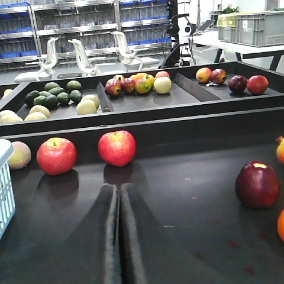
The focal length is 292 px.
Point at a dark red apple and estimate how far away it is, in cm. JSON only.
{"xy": [257, 184], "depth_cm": 51.7}
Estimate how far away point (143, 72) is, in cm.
160.8
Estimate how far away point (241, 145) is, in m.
0.81
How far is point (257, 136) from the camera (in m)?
0.86
